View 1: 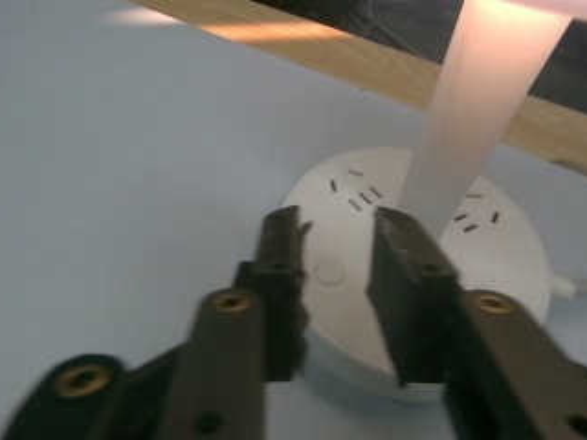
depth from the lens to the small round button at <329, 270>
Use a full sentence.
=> Looking through the camera, the small round button at <329, 270> is about 15.8 cm away.
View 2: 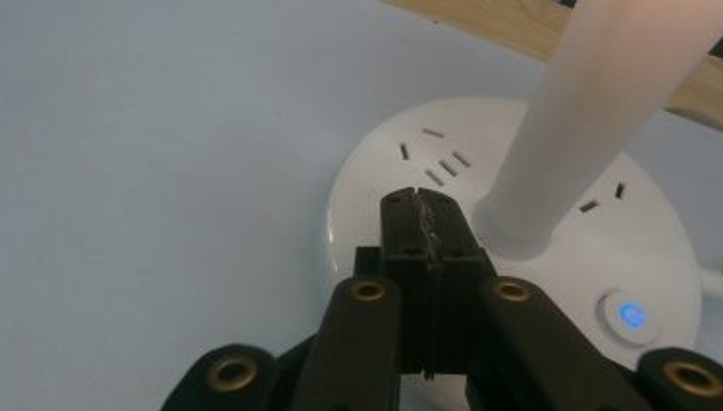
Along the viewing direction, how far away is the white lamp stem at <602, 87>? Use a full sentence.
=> The white lamp stem at <602, 87> appears at a camera distance of 7.2 cm.
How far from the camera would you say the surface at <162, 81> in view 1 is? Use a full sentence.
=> The z-distance from the camera to the surface at <162, 81> in view 1 is 27.8 cm.
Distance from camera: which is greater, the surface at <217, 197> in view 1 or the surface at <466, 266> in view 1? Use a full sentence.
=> Of the surface at <217, 197> in view 1 and the surface at <466, 266> in view 1, the camera is farther from the surface at <217, 197> in view 1.
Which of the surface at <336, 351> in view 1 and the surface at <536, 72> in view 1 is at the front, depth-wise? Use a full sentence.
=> Checking the surface at <336, 351> in view 1 against the surface at <536, 72> in view 1, the one with less depth is the surface at <536, 72> in view 1.
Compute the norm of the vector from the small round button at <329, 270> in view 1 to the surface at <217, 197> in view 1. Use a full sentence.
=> The actual distance between the small round button at <329, 270> in view 1 and the surface at <217, 197> in view 1 is close to 8.7 cm.
